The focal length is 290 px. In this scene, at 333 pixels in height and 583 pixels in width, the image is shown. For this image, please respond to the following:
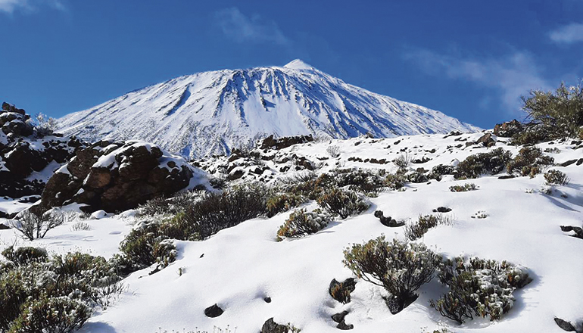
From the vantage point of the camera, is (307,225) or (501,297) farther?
(307,225)

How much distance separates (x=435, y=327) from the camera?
278 cm

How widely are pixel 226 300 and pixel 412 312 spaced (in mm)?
2258

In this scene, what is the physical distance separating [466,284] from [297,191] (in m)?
6.63

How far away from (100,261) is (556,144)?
1567 centimetres

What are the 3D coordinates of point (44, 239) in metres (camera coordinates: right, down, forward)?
(-6.66, 1.97, 7.90)

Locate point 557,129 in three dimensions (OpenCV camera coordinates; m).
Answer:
(11.82, -1.63, 13.02)

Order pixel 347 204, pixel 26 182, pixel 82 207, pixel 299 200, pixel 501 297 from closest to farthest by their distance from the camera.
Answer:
pixel 501 297
pixel 347 204
pixel 299 200
pixel 82 207
pixel 26 182

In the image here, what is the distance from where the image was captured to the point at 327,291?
12.3 feet

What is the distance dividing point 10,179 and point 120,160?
12912mm

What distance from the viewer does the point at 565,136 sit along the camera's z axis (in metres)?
12.4

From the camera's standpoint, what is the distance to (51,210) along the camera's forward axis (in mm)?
12492

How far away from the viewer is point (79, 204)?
48.7 ft

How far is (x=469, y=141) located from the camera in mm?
18609

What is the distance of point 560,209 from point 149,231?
8.67 m

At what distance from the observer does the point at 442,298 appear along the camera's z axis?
130 inches

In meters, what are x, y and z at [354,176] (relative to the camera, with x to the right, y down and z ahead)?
(2.17, 0.35, 10.05)

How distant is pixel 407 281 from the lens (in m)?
3.41

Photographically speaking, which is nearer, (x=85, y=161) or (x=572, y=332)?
(x=572, y=332)

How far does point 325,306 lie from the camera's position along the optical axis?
11.6ft

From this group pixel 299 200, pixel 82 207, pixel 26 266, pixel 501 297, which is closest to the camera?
pixel 501 297

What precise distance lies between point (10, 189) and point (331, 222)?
25.6 m

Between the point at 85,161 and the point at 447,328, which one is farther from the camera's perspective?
the point at 85,161
